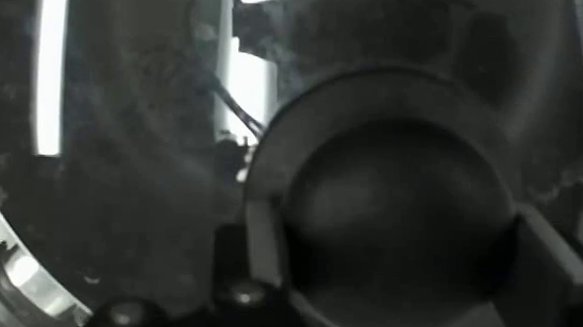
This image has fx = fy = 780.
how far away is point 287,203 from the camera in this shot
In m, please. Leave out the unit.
0.162
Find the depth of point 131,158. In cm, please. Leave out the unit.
21.5
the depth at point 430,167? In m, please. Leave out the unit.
0.159
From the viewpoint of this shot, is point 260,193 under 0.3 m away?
Yes.
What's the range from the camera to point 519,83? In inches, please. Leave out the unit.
8.3
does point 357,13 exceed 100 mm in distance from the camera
Yes.
